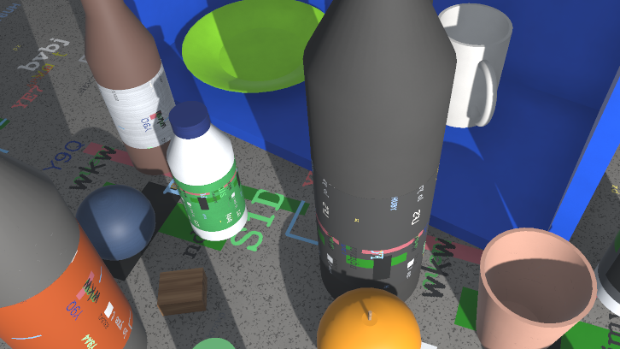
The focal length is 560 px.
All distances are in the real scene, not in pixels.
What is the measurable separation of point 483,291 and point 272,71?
0.369m

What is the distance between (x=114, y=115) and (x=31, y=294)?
0.236 meters

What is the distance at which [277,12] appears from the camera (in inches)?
27.86

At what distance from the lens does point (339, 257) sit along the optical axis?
41.8 centimetres

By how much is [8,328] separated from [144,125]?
0.763ft

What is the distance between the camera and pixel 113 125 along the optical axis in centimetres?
63.2

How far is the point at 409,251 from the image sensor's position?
0.408 metres

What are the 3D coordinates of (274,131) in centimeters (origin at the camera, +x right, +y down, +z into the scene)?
(-3.7, -4.5, 58.9)

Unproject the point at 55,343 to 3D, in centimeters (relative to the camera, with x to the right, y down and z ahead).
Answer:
(-16.1, 10.7, 36.3)

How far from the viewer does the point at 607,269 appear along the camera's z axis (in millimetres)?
441

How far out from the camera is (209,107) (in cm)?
61.8

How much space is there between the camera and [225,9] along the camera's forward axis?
2.314 ft

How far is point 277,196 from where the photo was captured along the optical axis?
553mm

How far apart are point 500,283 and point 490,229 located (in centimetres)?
6.3

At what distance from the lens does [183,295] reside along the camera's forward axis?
467 mm

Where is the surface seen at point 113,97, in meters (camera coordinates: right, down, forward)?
(-0.174, -0.069, 0.501)
